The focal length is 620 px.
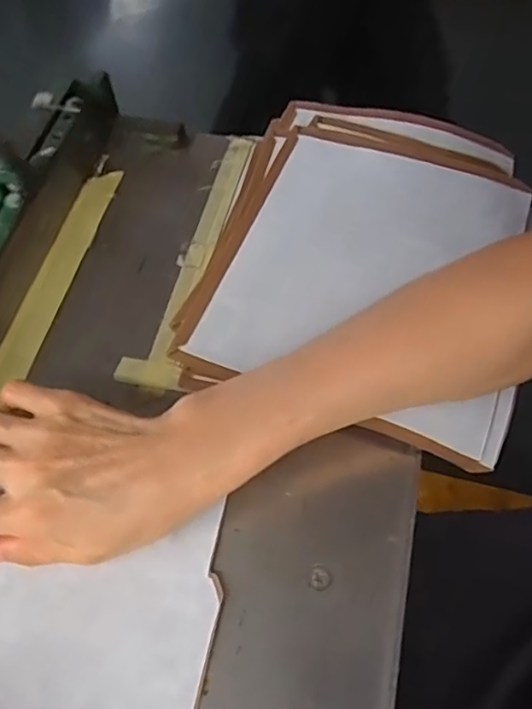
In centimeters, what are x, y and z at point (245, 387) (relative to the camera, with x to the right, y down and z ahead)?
(-1.1, 1.7, 31.7)

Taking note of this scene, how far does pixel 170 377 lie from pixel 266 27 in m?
0.866

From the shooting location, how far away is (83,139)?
0.471 meters

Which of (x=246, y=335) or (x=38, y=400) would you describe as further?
(x=246, y=335)

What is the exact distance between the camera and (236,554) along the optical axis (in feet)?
1.060

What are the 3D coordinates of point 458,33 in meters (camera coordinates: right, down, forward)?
(0.365, -0.610, 1.194)

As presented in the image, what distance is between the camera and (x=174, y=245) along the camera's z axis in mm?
442

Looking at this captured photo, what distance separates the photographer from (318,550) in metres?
0.324

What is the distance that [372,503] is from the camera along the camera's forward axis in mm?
336

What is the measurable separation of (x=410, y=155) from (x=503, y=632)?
358 millimetres

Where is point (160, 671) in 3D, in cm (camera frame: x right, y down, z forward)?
(-5.1, 15.2, 29.6)

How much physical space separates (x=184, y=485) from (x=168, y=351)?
0.101 metres

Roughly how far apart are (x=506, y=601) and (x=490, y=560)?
31mm

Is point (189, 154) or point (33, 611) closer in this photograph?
point (33, 611)

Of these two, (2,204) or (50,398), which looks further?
(2,204)

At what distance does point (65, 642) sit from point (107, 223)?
28.4cm

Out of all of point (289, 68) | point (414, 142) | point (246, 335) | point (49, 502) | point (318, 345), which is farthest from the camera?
point (289, 68)

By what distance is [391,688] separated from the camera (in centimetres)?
29.1

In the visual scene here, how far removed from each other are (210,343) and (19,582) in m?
0.167

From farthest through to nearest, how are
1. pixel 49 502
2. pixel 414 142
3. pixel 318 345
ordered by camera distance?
pixel 414 142
pixel 318 345
pixel 49 502

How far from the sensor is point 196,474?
304mm

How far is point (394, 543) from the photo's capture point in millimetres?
325

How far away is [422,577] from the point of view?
48.2 centimetres
